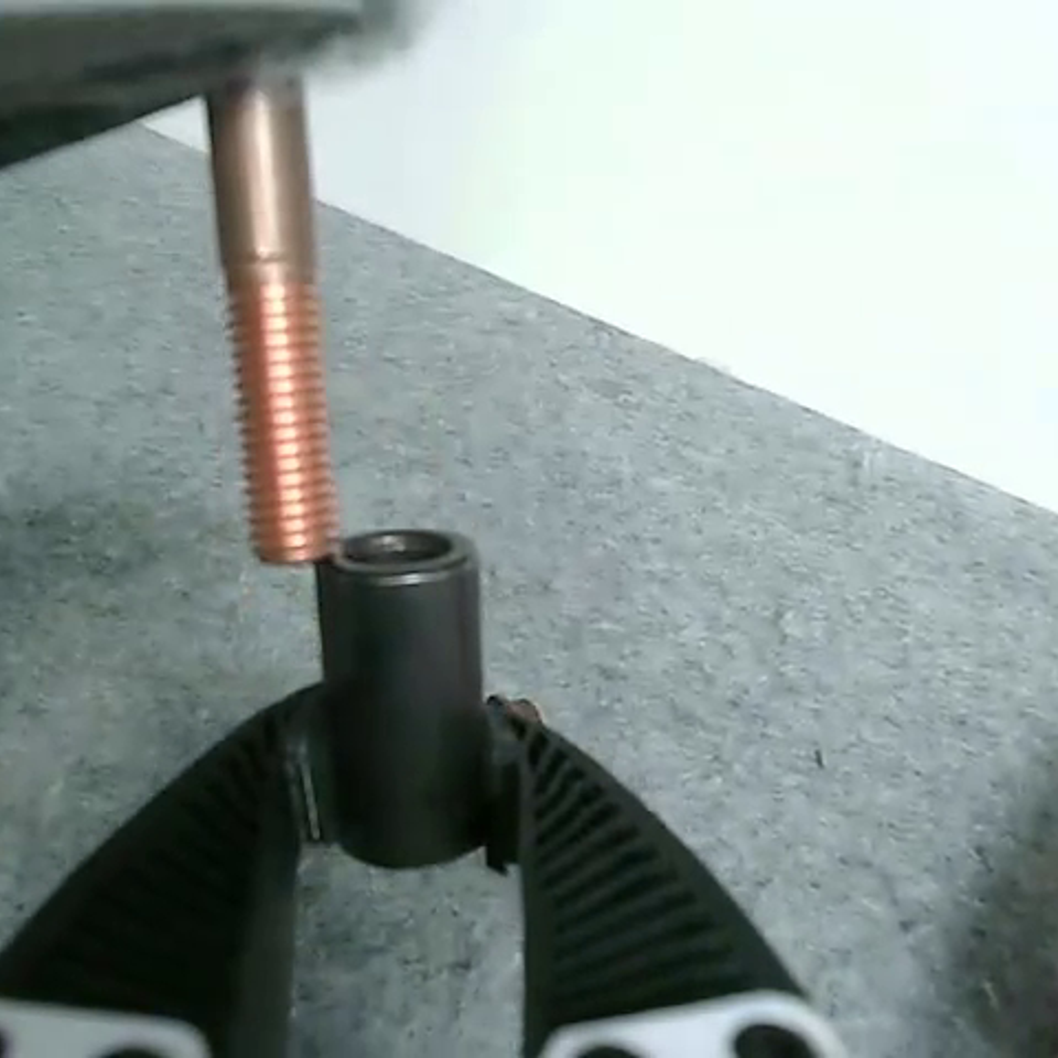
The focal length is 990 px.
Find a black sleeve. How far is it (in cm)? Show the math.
Position in the image: (395, 684)
Edge pixels: (401, 530), (401, 867)
Size in the image = 867 - 530 = 337 px
True size ≈ 4.0 cm
Distance = focal length × true size / size in the image = 990 × 4.0 / 337 = 11.8 cm
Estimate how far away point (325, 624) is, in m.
0.115
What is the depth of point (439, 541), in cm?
12.0
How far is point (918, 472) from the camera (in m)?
0.431
